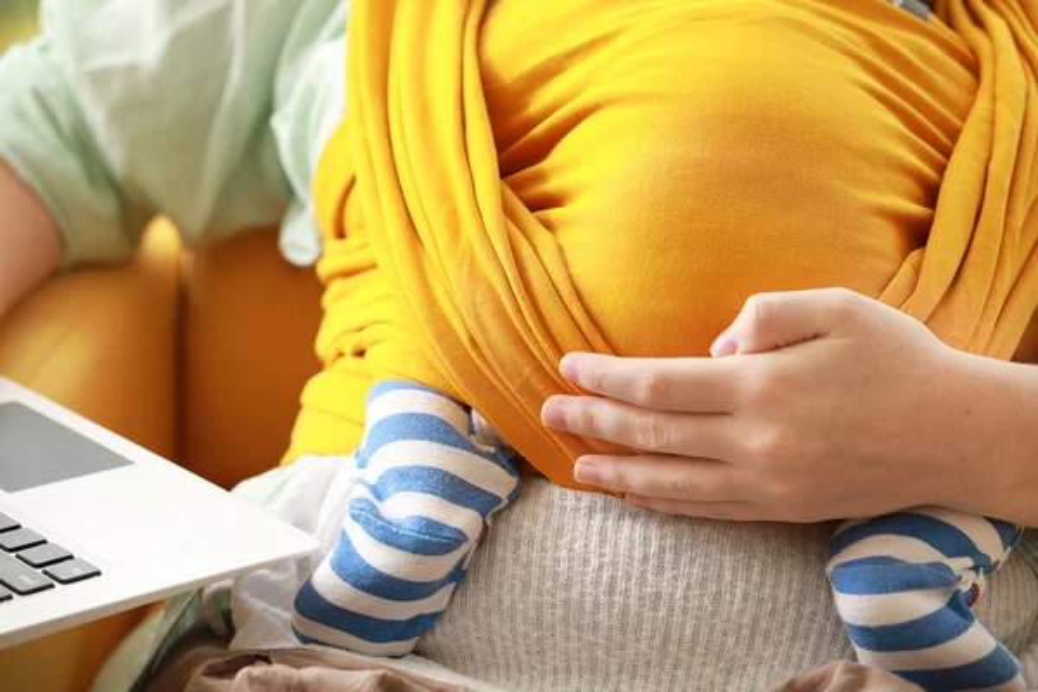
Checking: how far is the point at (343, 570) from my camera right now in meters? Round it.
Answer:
0.68 m
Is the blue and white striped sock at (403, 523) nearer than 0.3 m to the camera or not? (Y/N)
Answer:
N
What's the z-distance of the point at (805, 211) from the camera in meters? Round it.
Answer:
0.67 m
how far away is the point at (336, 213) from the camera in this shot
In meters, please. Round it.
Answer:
0.80 m
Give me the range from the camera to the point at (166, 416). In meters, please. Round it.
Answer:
0.90 m
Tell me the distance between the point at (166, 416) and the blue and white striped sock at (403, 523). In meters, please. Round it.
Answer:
0.27 m
